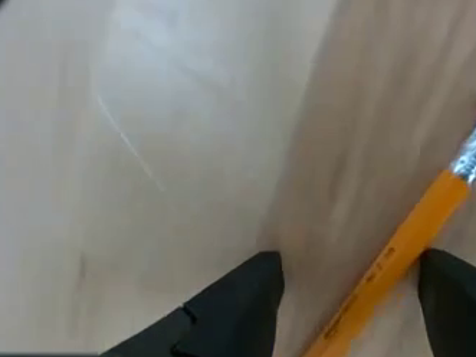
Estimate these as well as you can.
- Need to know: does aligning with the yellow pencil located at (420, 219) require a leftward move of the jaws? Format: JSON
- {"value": false}
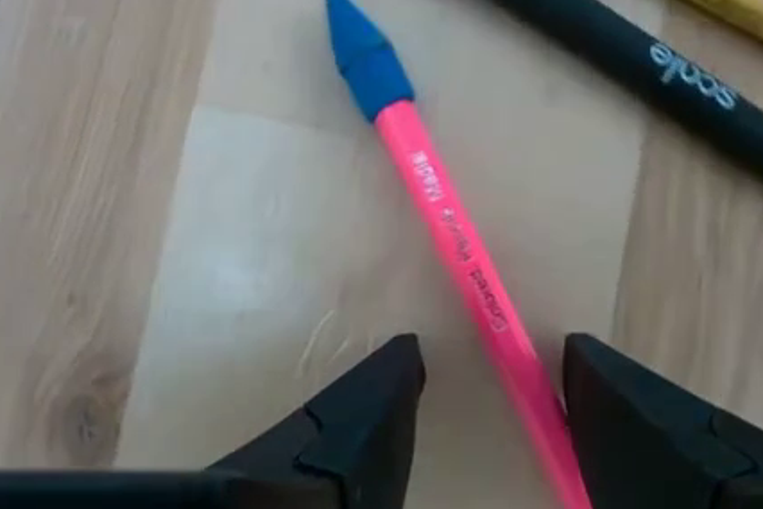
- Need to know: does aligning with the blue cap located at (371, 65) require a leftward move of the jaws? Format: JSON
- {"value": true}
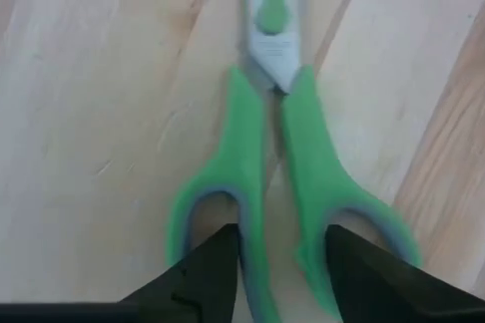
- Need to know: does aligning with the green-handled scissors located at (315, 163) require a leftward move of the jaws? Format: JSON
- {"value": false}
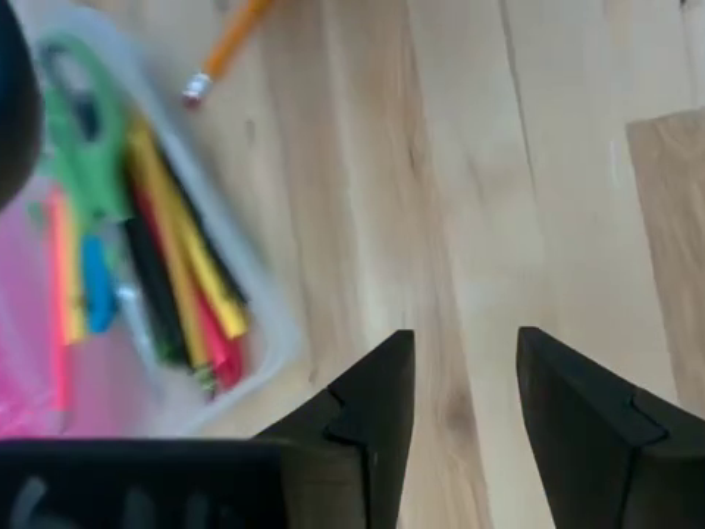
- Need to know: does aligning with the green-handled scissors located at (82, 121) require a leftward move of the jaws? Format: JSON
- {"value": true}
